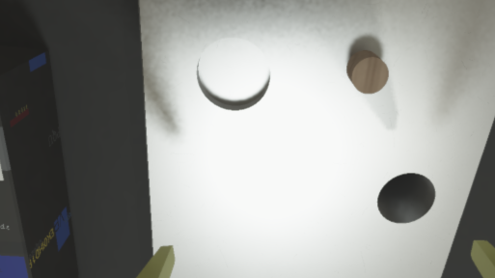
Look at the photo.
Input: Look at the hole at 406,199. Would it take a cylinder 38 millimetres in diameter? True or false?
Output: false
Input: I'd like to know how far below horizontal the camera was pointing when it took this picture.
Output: 67 deg
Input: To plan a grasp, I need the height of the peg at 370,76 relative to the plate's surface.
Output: 10 millimetres
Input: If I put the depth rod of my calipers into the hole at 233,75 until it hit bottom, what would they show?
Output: 6 millimetres
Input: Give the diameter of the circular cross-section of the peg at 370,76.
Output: 11 millimetres
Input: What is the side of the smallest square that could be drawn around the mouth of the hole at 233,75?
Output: 24 millimetres
